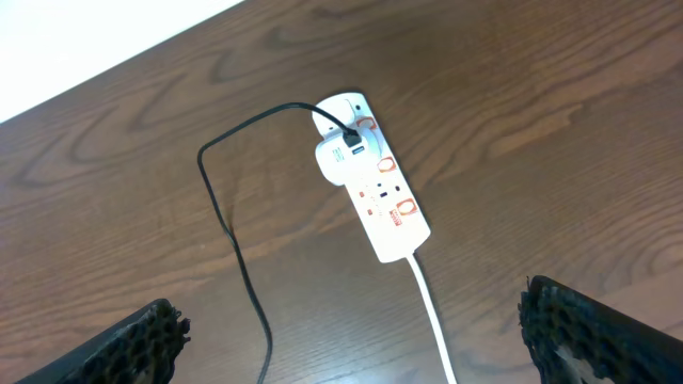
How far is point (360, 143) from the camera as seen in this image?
372mm

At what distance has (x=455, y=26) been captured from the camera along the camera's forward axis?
439 millimetres

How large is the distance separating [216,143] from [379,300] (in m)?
0.291

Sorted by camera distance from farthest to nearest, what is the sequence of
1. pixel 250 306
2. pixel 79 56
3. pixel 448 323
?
pixel 79 56 → pixel 250 306 → pixel 448 323

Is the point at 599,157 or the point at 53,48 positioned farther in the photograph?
the point at 53,48

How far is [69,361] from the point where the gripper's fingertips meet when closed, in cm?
5.9

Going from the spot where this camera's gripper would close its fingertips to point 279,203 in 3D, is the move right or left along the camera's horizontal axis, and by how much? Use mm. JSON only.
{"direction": "left", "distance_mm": 74}

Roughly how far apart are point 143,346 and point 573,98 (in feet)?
1.567

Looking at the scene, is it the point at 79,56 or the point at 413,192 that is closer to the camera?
the point at 413,192

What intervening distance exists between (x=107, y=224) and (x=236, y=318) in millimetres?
226

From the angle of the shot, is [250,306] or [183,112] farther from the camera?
[183,112]

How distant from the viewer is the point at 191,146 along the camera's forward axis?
1.540ft

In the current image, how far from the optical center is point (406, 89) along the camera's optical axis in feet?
1.429

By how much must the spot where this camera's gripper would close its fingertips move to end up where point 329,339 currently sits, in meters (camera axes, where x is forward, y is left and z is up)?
(0.306, 0.010, -0.139)

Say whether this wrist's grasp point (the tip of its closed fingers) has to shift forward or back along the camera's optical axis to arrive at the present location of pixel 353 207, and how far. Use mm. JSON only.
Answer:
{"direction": "forward", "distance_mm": 326}

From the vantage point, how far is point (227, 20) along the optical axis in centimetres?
49.3

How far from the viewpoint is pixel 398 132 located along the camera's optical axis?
428 mm

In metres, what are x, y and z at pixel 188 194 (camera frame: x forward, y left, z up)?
(0.459, 0.199, -0.006)

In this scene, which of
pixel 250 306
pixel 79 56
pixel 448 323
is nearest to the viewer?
pixel 448 323

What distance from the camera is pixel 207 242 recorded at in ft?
1.455

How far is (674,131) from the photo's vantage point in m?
0.380

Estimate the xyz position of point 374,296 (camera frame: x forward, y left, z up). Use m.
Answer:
(0.401, -0.042, -0.123)

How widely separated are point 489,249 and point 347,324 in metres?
0.184

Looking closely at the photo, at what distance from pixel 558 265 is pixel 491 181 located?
0.115 m

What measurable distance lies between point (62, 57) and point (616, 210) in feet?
2.338

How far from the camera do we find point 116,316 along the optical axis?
447mm

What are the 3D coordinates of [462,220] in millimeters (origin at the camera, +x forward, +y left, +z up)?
(400, -144, -35)
